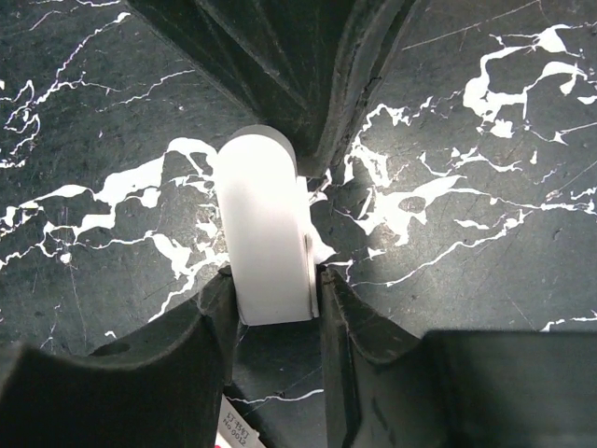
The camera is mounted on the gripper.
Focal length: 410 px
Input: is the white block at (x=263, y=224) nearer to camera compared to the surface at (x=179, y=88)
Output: Yes.
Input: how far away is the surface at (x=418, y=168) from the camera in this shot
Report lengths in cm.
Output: 14.8 centimeters.
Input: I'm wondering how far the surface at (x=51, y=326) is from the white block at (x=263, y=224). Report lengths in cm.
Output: 10.8 centimeters.
